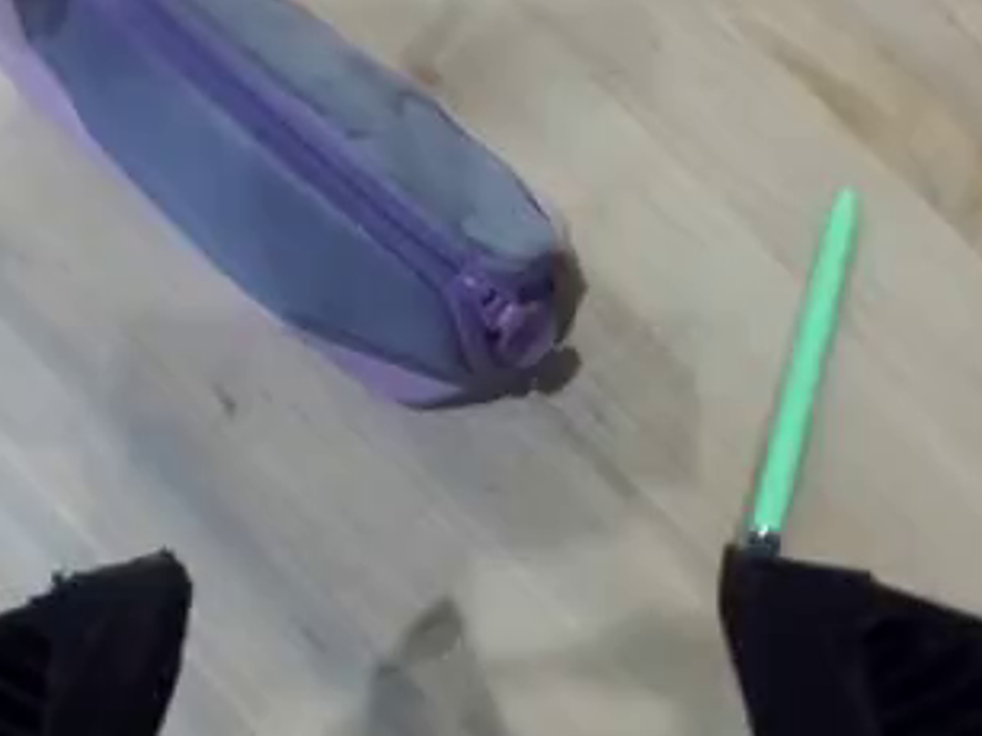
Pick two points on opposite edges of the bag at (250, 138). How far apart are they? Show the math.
True size ~ 7.9 cm
Endpoints: (174, 226), (341, 36)
Size in pixels = sqrt((341 - 174)**2 + (226 - 36)**2) = 253 px
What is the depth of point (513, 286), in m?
0.33
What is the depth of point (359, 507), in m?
0.40
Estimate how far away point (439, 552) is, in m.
0.39
